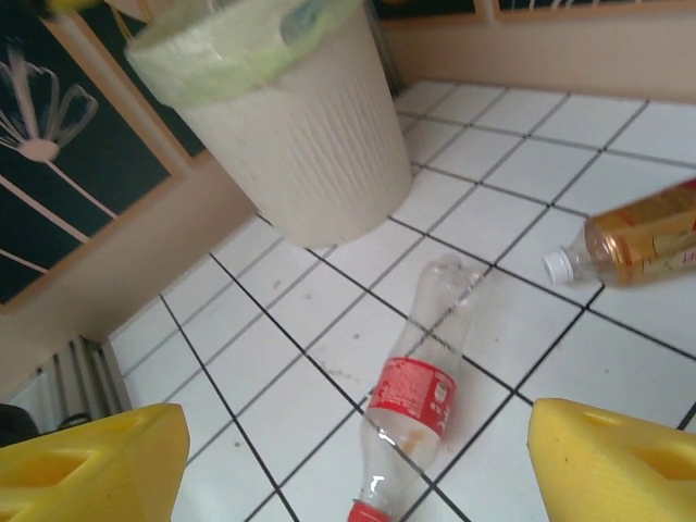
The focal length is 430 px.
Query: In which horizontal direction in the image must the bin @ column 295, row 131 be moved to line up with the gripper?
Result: right
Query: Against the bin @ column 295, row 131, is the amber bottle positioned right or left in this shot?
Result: right
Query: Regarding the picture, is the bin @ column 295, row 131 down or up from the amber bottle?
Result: up
